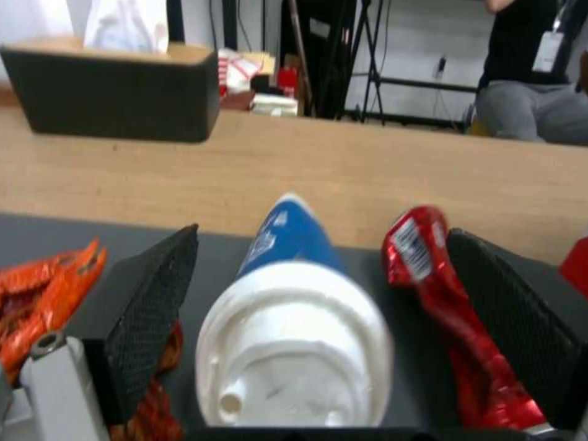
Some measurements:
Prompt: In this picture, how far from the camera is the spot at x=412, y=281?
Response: 0.21 m

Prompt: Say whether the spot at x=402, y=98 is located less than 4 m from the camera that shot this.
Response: yes

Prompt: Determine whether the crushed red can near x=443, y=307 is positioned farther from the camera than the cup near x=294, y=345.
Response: yes

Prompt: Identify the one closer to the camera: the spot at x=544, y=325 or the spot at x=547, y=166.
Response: the spot at x=544, y=325

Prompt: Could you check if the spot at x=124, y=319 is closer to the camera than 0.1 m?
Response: yes

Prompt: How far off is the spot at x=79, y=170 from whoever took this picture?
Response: 0.34 m

